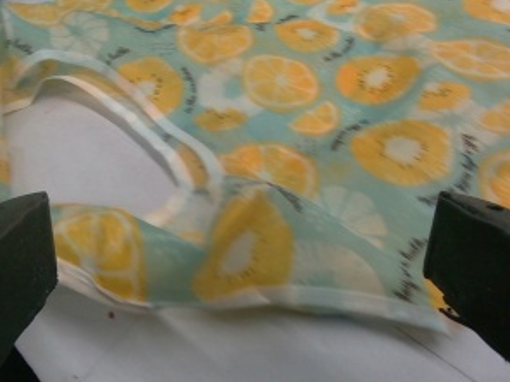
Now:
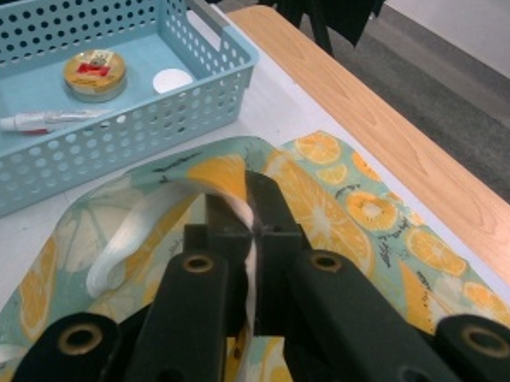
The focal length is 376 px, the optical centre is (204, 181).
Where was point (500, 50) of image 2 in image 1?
out of view
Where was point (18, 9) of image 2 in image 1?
out of view
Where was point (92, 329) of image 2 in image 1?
on the gripper
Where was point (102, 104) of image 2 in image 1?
out of view
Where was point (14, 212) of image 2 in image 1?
out of view
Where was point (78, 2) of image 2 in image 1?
out of view
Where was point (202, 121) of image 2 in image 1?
out of view
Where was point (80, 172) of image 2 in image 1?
out of view
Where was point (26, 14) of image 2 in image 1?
out of view
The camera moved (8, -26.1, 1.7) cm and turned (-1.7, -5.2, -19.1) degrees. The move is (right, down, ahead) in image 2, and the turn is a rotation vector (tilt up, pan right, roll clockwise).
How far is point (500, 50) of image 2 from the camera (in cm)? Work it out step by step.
In image 1: out of view, so can't triangulate
Depth by eye ≈ 137.5 cm
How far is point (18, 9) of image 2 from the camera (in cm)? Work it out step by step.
In image 1: out of view, so can't triangulate
Depth by eye ≈ 40.2 cm
